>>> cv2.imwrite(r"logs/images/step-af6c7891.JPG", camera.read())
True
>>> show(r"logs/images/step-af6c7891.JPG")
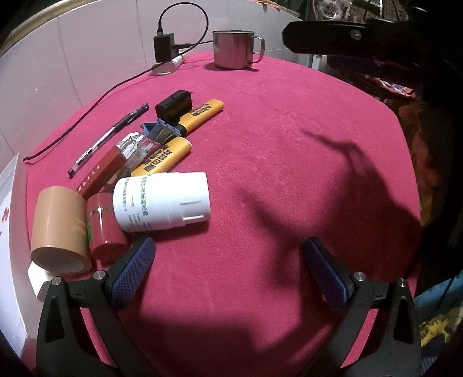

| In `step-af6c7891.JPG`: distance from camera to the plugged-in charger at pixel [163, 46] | 27 cm |
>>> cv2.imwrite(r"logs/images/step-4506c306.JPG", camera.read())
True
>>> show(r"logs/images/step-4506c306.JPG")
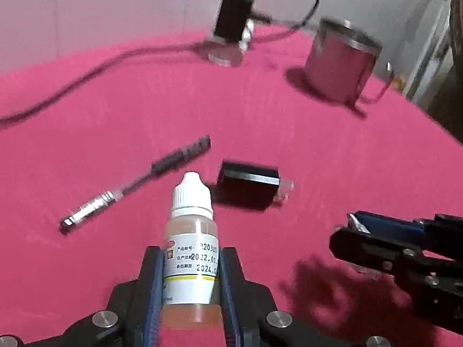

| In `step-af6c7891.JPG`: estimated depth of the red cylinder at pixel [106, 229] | 9 cm |
